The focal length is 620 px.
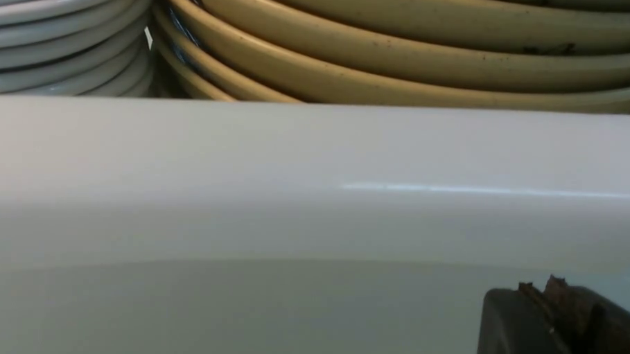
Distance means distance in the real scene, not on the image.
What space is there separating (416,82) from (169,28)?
9.7cm

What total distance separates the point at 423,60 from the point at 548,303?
0.378 ft

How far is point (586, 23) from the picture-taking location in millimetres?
206

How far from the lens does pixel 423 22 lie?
198mm

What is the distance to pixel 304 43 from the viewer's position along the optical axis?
21.1cm

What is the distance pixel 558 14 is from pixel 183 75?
0.451 feet

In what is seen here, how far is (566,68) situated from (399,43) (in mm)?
59

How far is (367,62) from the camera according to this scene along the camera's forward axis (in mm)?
208

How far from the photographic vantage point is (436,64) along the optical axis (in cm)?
20.7

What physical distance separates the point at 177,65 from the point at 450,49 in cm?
10.8

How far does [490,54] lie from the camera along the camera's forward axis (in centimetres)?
20.6

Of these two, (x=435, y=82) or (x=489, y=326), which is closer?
(x=489, y=326)

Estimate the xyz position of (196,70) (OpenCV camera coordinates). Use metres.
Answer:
(-0.047, -0.042, 0.248)

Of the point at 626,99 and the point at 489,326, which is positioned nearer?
the point at 489,326

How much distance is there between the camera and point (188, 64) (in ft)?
0.81

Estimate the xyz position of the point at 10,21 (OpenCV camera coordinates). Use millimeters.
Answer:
(-97, -50, 199)

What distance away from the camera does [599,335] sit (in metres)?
0.10

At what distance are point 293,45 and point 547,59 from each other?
85mm

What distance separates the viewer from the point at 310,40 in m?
0.21

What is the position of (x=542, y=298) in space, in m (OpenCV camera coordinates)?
(0.039, 0.021, 0.109)
